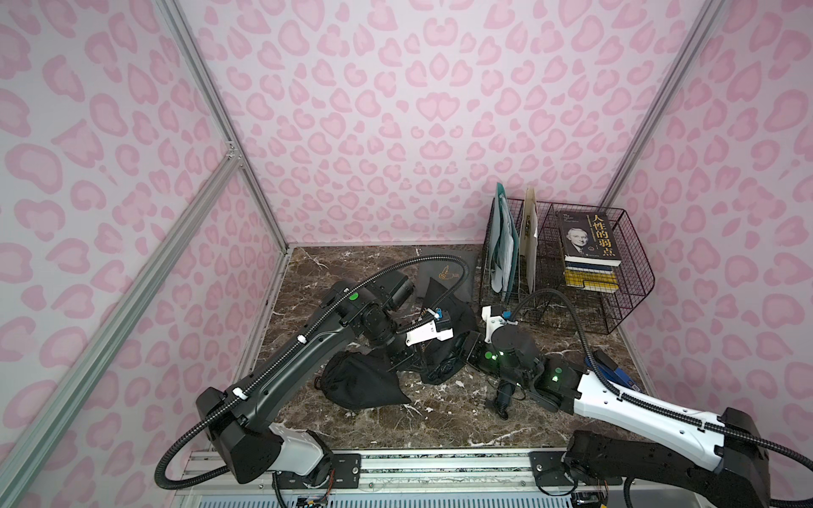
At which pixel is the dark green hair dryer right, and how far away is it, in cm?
(499, 403), 83.2 cm
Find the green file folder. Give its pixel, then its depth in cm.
(505, 266), 91.9 cm
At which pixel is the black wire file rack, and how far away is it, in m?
(563, 254), 0.894 m
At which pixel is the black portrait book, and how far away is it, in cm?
(587, 236), 94.0 cm
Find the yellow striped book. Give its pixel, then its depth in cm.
(603, 276), 95.3 cm
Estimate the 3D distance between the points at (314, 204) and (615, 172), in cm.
102.4
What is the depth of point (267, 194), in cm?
109.8
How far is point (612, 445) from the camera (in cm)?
61.9
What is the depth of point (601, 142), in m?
0.968
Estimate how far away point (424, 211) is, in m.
1.170
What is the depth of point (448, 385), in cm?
88.4
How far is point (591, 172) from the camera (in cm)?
104.1
